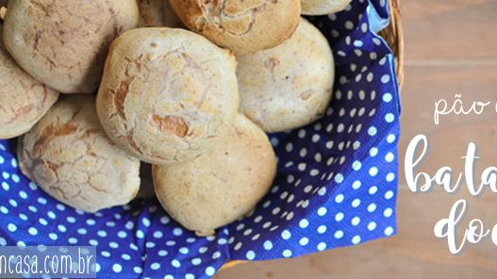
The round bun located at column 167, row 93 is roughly 6cm across.
